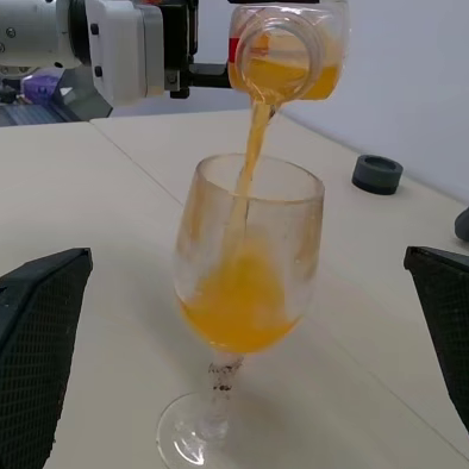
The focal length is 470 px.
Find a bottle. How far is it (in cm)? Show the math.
Pixel: (286, 47)
Edges: (229, 58), (345, 47)
Size in pixels = sqrt((345 - 229)**2 + (58 - 47)**2) = 117 px
True size ~ 5.9 cm
Depth = focal length * true size / size in pixels = 470 * 5.9 / 117 = 23.7 cm
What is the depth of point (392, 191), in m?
0.65
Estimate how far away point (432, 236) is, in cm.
55.2
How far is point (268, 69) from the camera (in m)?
0.23
